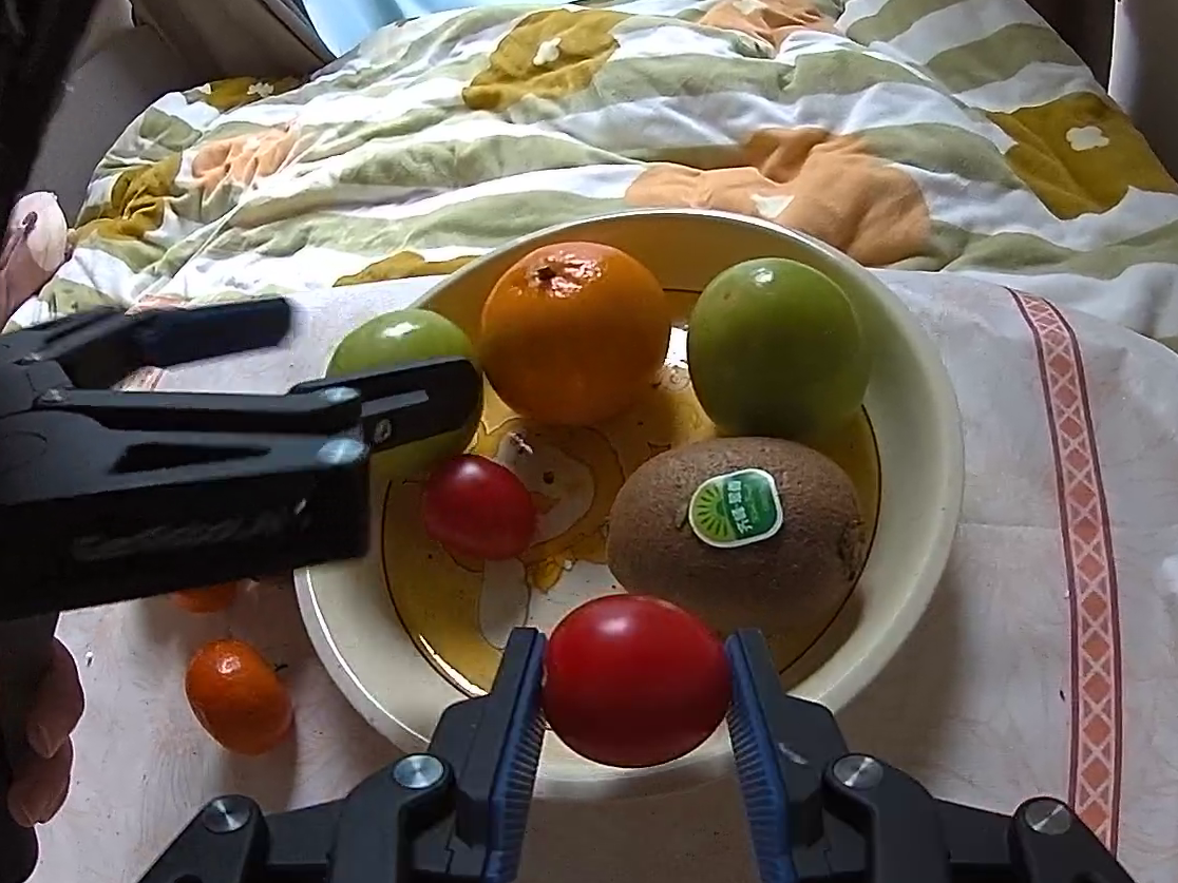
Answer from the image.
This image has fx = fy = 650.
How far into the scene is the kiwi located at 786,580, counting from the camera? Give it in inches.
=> 5.5
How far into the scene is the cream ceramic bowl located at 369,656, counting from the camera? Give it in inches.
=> 6.4
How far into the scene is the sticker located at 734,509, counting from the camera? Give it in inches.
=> 5.7
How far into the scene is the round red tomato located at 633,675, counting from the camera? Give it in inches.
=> 4.1
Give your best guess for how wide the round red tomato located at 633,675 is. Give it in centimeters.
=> 3.2
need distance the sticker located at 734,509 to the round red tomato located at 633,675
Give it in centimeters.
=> 5.4
